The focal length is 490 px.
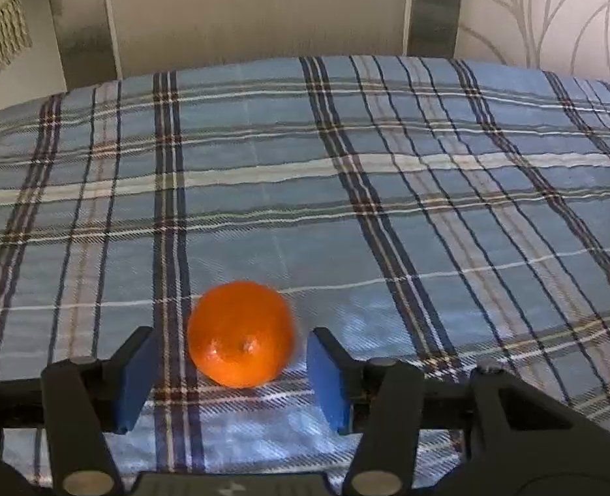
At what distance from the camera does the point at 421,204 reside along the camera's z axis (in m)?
0.27

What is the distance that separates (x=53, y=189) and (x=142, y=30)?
0.21m

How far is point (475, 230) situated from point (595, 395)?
11.0 cm

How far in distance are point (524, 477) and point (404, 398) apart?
0.03m

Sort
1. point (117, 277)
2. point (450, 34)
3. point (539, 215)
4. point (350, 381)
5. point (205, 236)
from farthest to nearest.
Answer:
point (450, 34), point (539, 215), point (205, 236), point (117, 277), point (350, 381)

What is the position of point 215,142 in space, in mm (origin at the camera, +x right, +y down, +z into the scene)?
(-55, -66, 295)

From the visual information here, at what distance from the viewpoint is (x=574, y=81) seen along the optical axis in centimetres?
39.3

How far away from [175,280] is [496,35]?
0.49 meters

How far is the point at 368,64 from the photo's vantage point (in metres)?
0.34

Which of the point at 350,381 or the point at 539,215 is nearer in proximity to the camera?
the point at 350,381

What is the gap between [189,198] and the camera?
0.851 ft

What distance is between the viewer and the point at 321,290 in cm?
21.6

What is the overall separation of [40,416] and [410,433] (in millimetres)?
69

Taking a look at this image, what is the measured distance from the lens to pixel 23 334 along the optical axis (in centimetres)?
18.3

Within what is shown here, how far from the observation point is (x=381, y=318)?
20.6cm

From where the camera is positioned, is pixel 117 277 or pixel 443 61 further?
pixel 443 61

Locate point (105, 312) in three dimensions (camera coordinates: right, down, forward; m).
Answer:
(-0.086, 0.029, 0.198)

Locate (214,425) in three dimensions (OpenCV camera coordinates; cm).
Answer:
(-3.1, 6.4, 16.5)

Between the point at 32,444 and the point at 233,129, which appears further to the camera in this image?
the point at 233,129

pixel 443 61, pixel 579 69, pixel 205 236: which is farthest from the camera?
pixel 579 69

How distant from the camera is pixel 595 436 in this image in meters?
0.07

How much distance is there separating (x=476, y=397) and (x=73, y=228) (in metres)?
0.22

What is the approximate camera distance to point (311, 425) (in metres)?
0.17
